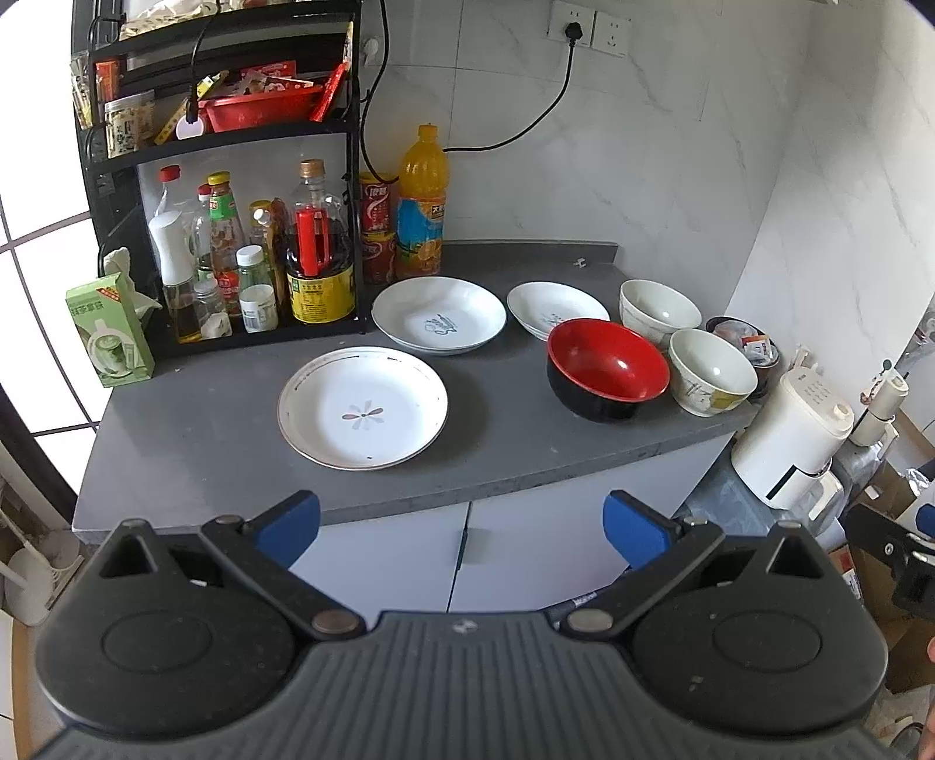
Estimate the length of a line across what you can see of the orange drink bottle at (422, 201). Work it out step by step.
Actual size ≈ 7.6 cm
Opposite edges: (399, 200), (446, 203)
Apparent size = √((446 - 399)² + (203 - 200)²) = 47 px
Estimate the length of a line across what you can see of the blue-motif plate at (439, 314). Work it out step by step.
Actual size ≈ 20.3 cm
Opposite edges: (372, 306), (505, 325)
Apparent size = √((505 - 372)² + (325 - 306)²) = 134 px
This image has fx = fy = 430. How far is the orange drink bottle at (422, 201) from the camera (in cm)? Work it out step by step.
Distance from the camera = focal length × actual size / apparent size = 430 × 7.6 / 47 = 69.5 cm
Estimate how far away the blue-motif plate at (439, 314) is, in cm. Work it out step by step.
Distance from the camera = focal length × actual size / apparent size = 430 × 20.3 / 134 = 65.1 cm
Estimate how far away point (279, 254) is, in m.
0.581
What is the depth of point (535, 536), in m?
0.630
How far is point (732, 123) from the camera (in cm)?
75.9
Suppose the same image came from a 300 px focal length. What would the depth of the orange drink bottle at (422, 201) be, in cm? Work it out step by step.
Distance from the camera = focal length × actual size / apparent size = 300 × 7.6 / 47 = 48.5 cm
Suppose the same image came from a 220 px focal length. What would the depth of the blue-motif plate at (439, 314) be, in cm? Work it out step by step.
Distance from the camera = focal length × actual size / apparent size = 220 × 20.3 / 134 = 33.3 cm
